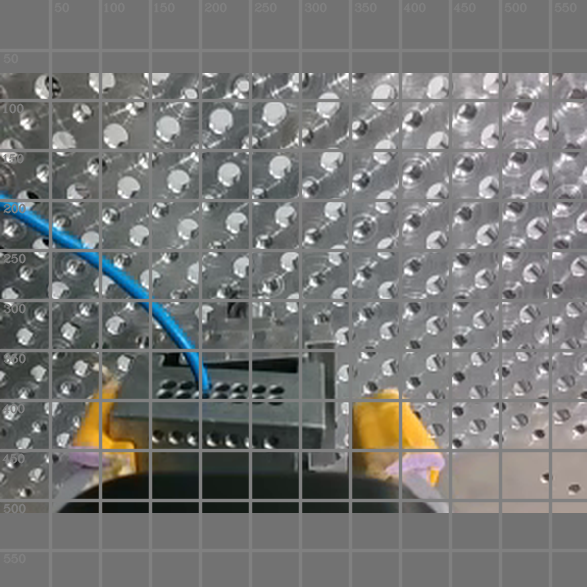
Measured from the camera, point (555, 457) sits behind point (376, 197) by 65 millimeters.
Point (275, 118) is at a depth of 227 millimeters.
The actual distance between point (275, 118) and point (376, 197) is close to 50 millimeters.
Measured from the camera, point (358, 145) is 232 millimeters away.
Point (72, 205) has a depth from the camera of 234 millimeters.
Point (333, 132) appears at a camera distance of 230 millimeters.
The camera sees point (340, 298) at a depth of 261 millimeters.
